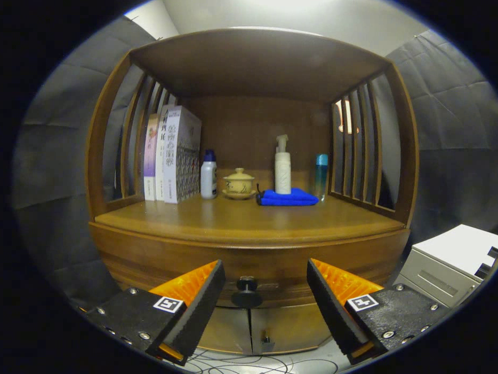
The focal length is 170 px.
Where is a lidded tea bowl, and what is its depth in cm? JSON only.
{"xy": [239, 184], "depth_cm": 42.1}
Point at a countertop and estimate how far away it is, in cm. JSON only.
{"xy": [248, 219], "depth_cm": 28.4}
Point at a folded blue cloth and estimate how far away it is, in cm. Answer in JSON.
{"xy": [288, 197], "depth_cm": 39.1}
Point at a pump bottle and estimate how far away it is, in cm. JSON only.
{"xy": [282, 168], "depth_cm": 45.9}
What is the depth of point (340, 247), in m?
0.204
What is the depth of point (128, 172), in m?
0.292
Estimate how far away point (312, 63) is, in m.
0.276
